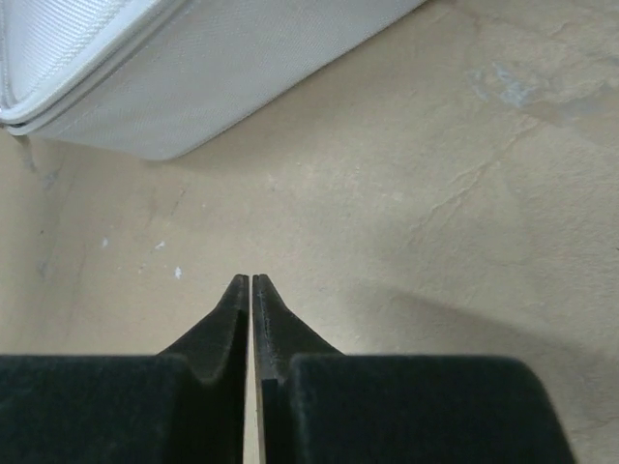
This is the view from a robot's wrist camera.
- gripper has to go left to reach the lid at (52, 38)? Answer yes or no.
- yes
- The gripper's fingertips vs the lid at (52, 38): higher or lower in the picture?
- The gripper's fingertips are lower in the picture.
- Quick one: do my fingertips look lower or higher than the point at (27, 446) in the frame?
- In the frame, the fingertips appear higher than the point at (27, 446).
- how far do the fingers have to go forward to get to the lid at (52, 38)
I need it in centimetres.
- Around 7.7 cm forward.
